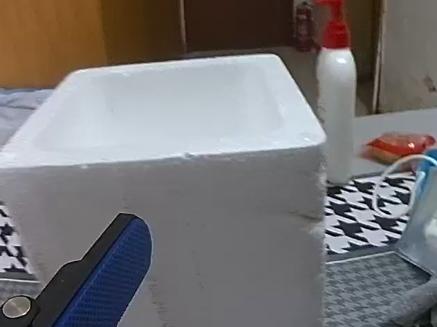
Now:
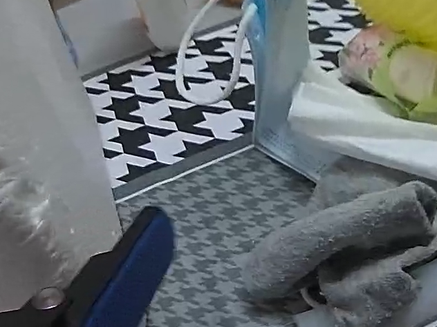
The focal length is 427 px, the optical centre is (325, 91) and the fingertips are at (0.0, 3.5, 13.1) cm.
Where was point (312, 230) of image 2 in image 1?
[430, 287]
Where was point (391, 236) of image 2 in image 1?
out of view
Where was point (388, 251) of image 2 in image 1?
out of view
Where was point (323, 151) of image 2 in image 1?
out of view
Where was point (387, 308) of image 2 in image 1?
out of view
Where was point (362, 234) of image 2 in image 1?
out of view
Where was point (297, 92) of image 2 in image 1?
[430, 223]
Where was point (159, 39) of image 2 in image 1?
[331, 176]
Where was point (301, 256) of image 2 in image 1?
[424, 298]
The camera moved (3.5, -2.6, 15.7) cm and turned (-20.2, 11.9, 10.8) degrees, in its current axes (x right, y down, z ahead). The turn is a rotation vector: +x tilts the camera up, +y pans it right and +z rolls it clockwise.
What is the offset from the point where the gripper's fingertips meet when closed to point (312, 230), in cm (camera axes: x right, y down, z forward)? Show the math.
In image 1: (430, 287)
Lens distortion: too large to triangulate
Depth by eye ~ 13.2 cm
Right of the camera ~ -0.4 cm
Down from the camera ~ 4.5 cm
From the fingertips = (right, down, depth) - fingertips = (-0.4, 4.5, 13.2) - (0.0, 3.5, 13.1) = (-0.4, 1.0, 0.1) cm
Would the fingertips close on that exact spot? maybe
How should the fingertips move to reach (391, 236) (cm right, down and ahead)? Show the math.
In image 1: out of view, so can't triangulate
Depth by eye ~ 13.1 cm
Right of the camera ~ 2.1 cm
Down from the camera ~ 4.7 cm
From the fingertips = (right, down, depth) - fingertips = (2.1, 4.7, 13.1) - (0.0, 3.5, 13.1) = (2.1, 1.2, 0.0) cm
Would the fingertips close on that exact spot? maybe
